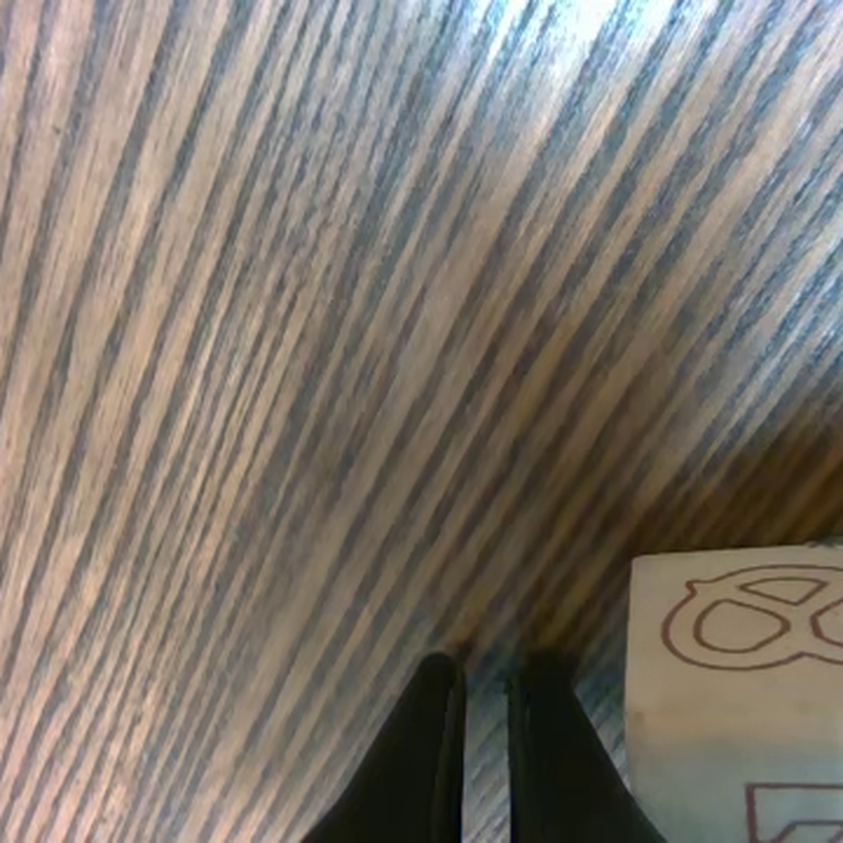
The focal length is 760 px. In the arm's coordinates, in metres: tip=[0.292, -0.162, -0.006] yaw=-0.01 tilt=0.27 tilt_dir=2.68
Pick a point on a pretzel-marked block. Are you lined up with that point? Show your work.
Pretzel-marked block: pixel (839, 722)
Going straight down, the gripper lands at: (478, 677)
Error right in the image ≈ 0.035 m
Error up in the image ≈ 0.023 m (as if seen from straight overhead; perspective puts the point's pixel below the landing spot)
Image right, in the arm's axes = (cos(yaw), sin(yaw)) = (cos(-0.01), sin(-0.01)) = (1.000, -0.010)
Image up, in the arm's axes = (-sin(yaw), cos(yaw)) = (0.010, 1.000)
Move = error right × image right + error up × image up = 0.035 × (1.000, -0.010) + 0.023 × (0.010, 1.000) = (0.035, 0.023) m
Goal = tip + move = (0.292, -0.162) + (0.035, 0.023) = (0.327, -0.139) m
Length of the move = √(0.035² + 0.023²) = 0.042 m
Lined up (within 0.02 m)? 0.042 ≥ 0.02, so no
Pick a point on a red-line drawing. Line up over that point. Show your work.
Red-line drawing: pixel (830, 588)
Going straight down, the gripper lands at: (478, 677)
Error right in the image ≈ 0.037 m
Error up in the image ≈ 0.024 m
Image right, in the arm's axes = (cos(yaw), sin(yaw)) = (cos(-0.01), sin(-0.01)) = (1.000, -0.010)
Image up, in the arm's axes = (-sin(yaw), cos(yaw)) = (0.010, 1.000)
Move = error right × image right + error up × image up = 0.037 × (1.000, -0.010) + 0.024 × (0.010, 1.000) = (0.037, 0.024) m
Goal = tip + move = (0.292, -0.162) + (0.037, 0.024) = (0.329, -0.138) m
Length of the move = √(0.037² + 0.024²) = 0.044 m
Already lined up (within 0.02 m)? 0.044 ≥ 0.02, so no
